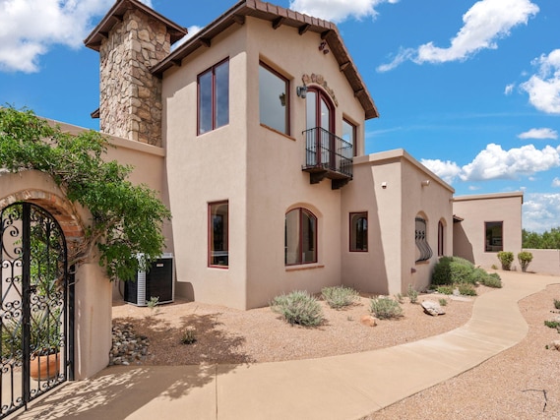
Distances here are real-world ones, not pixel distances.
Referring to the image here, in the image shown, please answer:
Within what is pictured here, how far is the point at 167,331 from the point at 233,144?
474 centimetres

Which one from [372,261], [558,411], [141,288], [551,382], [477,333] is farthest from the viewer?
[372,261]

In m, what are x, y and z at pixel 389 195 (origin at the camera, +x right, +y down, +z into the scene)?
(3.56, -0.48, 10.14)

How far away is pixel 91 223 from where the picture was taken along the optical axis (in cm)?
448

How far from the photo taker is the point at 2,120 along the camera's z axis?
3661 millimetres

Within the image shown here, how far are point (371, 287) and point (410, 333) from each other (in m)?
4.08

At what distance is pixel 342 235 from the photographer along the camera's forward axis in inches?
446

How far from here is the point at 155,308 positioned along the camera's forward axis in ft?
26.1

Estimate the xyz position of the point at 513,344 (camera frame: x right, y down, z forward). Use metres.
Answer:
(4.37, 2.53, 5.83)

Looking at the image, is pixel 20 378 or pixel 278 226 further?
pixel 278 226

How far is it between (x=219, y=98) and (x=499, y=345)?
8751mm

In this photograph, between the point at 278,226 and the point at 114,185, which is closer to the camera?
the point at 114,185

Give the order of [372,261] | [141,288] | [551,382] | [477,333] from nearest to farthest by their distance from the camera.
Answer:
1. [551,382]
2. [477,333]
3. [141,288]
4. [372,261]

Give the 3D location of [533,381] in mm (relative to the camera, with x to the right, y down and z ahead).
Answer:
(3547, 2391, 4338)

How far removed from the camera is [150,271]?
8043 mm

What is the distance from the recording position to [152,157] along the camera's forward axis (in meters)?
10.2

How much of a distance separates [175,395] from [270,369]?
1.38m

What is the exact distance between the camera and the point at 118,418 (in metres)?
3.43

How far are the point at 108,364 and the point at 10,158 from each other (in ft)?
10.6

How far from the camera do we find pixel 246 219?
7874 mm

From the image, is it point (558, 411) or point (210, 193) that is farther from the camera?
point (210, 193)

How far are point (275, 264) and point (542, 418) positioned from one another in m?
6.05

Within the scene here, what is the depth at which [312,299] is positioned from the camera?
24.0ft
